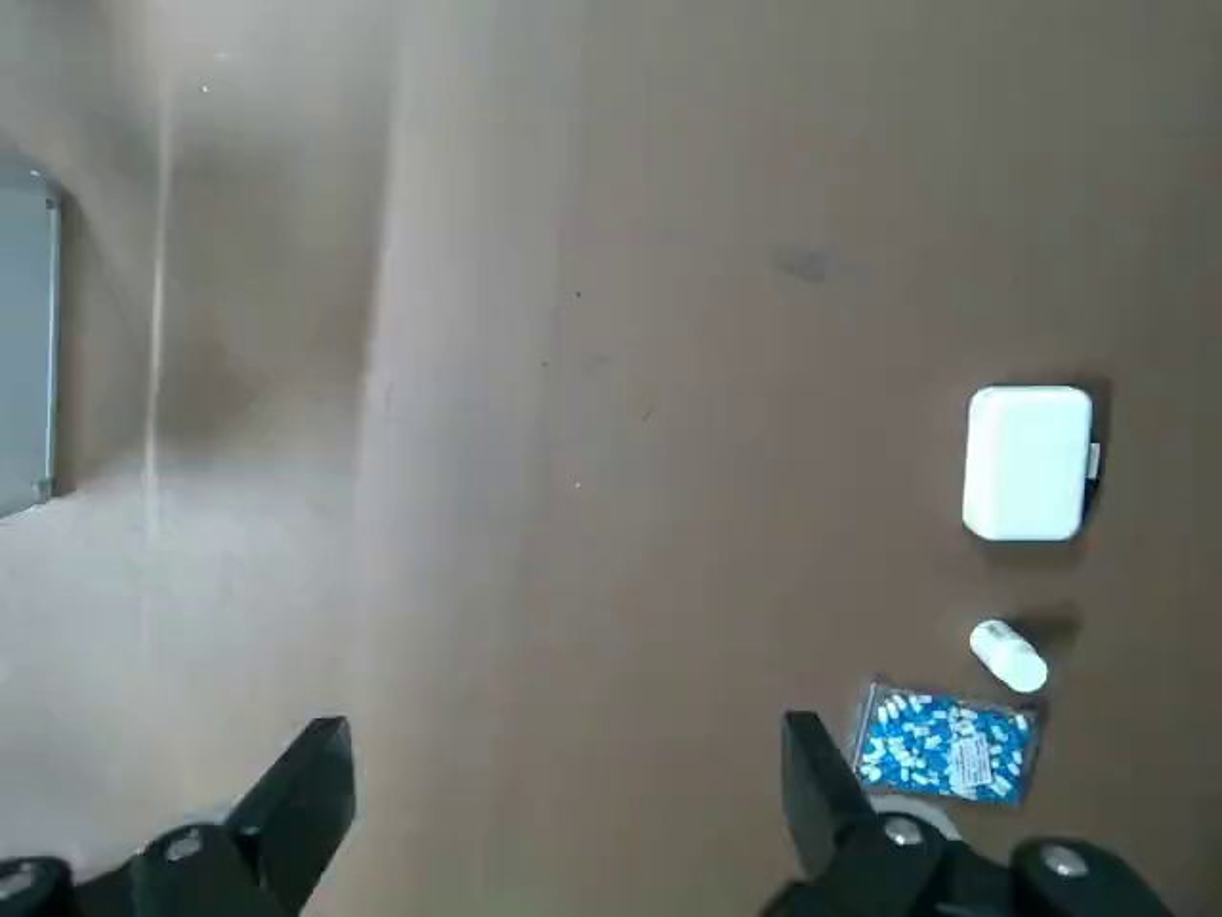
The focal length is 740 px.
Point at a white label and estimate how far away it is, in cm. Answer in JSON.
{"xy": [969, 763], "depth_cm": 57.7}
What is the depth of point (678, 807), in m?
0.609
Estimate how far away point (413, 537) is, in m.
0.575
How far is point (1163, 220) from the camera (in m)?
0.506
